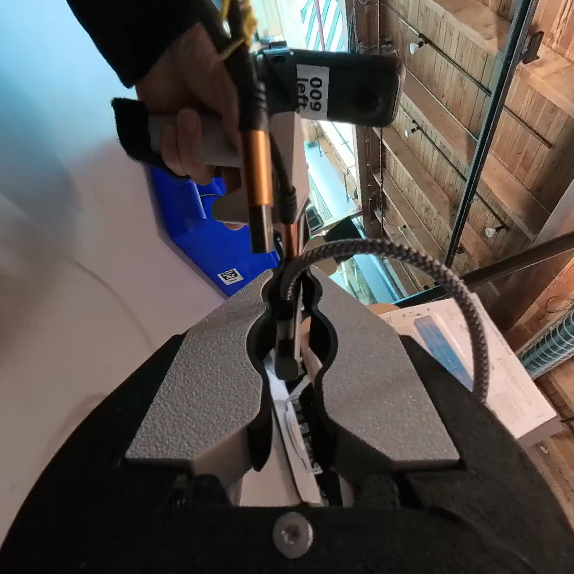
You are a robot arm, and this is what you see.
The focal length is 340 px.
**How far is the spot at <539, 411> beyond the spot at <194, 281> as seen from the camera?
A: 9.4 centimeters B: 17.8 centimeters**
B: 17.8 centimeters

**Which one is more distant from the lens: the spot at <528, 24> or the spot at <263, 150>?
A: the spot at <263, 150> B: the spot at <528, 24>**
B: the spot at <528, 24>

**Distance from the spot at <263, 150> to the spot at <539, 411>?
A: 76.3 centimeters B: 556.0 centimeters C: 286.8 centimeters D: 147.9 centimeters**
A: 76.3 centimeters

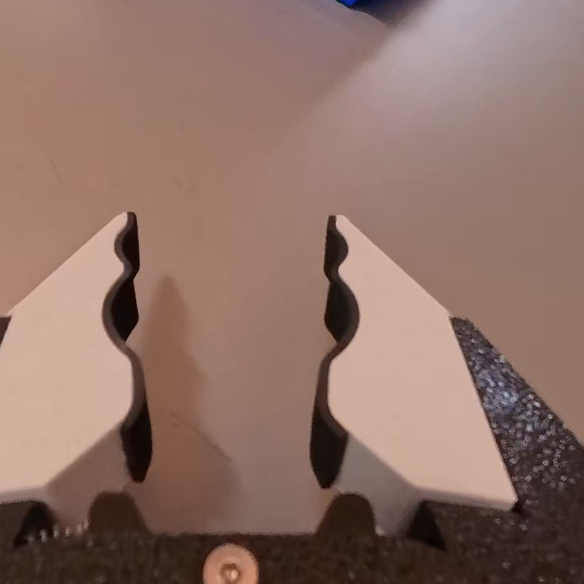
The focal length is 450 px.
**How far is the spot at <255, 63> beyond the spot at <142, 333> as seen from the camera?
A: 12.2 centimeters B: 24.8 centimeters C: 17.4 centimeters D: 8.5 centimeters**
D: 8.5 centimeters

**Which one is more distant from the lens: the spot at <576, 243> or the spot at <578, 22>?
A: the spot at <576, 243> B: the spot at <578, 22>**
B: the spot at <578, 22>

**Distance from the spot at <578, 22> to the spot at <142, 333>?
A: 18.5 centimeters B: 39.5 centimeters**
B: 39.5 centimeters

